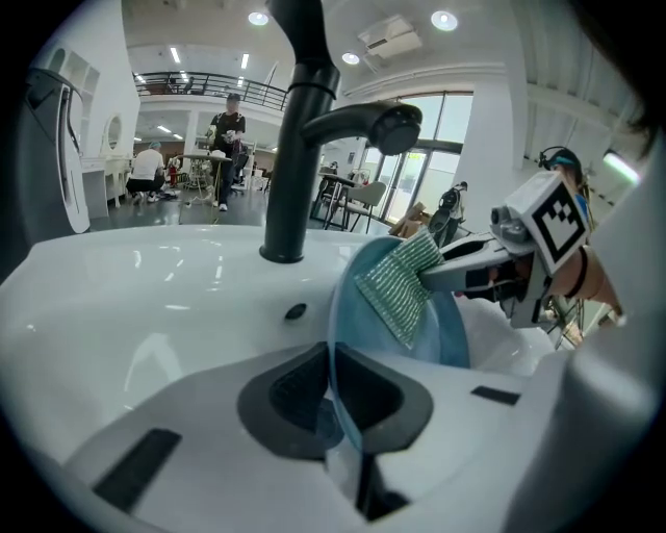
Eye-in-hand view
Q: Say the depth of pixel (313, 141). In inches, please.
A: I'd estimate 4.1 inches.
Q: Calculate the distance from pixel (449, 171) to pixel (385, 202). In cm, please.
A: Around 195.9 centimetres.
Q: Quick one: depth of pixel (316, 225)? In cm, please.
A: Its depth is about 224.8 centimetres.
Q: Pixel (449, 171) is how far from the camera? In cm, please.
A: Depth: 289.4 centimetres.
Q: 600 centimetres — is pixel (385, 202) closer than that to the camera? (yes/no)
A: Yes
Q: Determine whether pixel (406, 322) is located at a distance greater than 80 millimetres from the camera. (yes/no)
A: Yes
